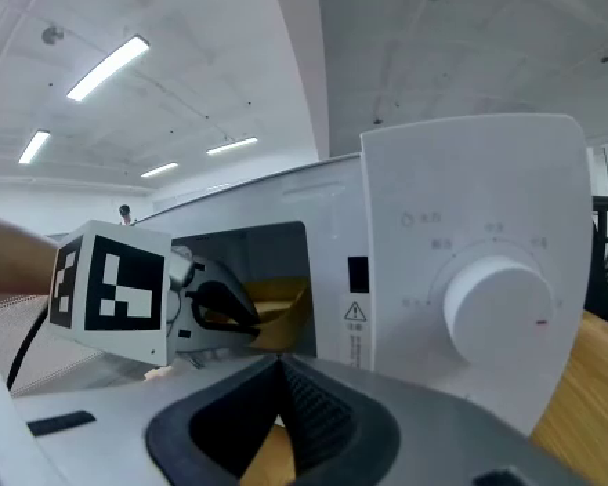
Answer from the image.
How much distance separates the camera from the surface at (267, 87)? Its depth is about 351.0 centimetres.
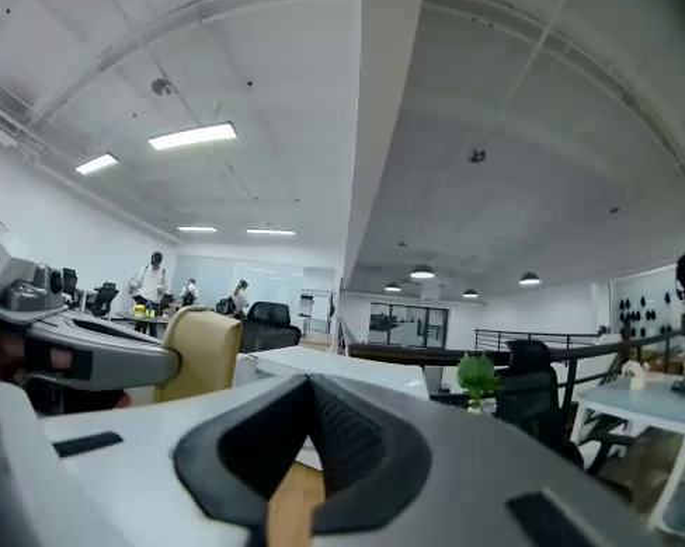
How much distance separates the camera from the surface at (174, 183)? Its depth is about 385.9 centimetres.
